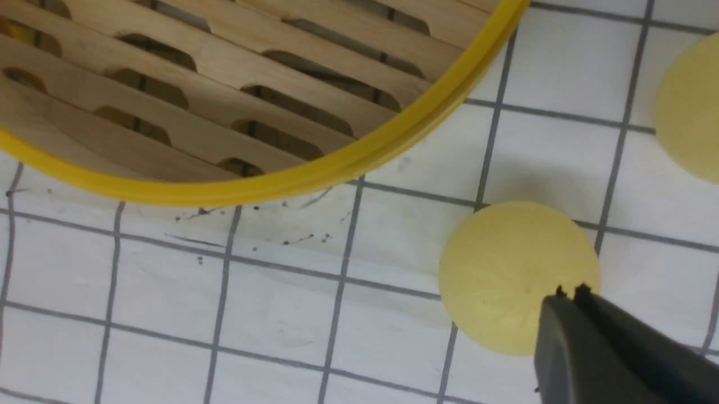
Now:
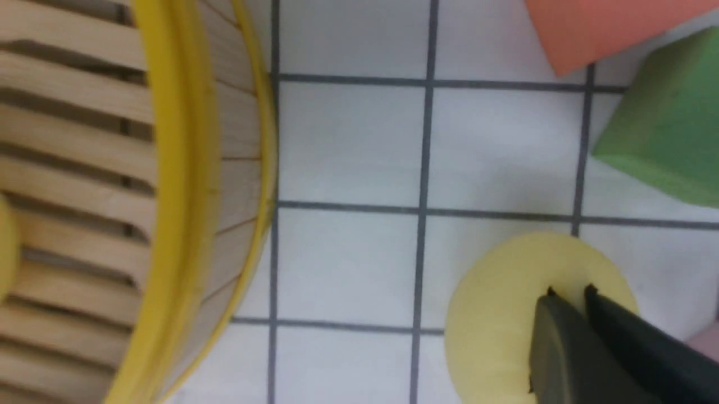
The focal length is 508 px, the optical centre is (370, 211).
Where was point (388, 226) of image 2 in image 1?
[606, 35]
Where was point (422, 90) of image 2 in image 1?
out of view
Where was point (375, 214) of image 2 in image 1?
[597, 22]
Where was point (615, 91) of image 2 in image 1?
out of view
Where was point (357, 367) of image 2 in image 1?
[555, 159]
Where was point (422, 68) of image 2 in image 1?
out of view
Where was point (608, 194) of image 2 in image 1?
out of view
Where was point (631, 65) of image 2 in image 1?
out of view
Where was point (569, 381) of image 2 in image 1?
on the gripper
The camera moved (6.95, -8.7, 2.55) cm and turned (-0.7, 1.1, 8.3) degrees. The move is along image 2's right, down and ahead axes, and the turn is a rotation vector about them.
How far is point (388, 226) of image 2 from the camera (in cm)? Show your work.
In image 1: (606, 35)
Lens distortion: small
With the camera's turn undone = (606, 35) rotated by (0.7, -1.1, -8.3) degrees = (567, -2)
Shift in y = -2 - 226 = -228 px
Pixels from centre = -2 - 211 = -213 px
Depth = (focal length * move down - pixels from centre * move ahead) / shift = (508 * (-8.7) - (-213) * 2.55) / (-228) = (-4419.6 - (-543.15)) / (-228) = -3876.45 / (-228) = 17.0 cm
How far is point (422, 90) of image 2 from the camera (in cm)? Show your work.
In image 1: out of view, so can't triangulate
Depth by eye: about 16.3 cm
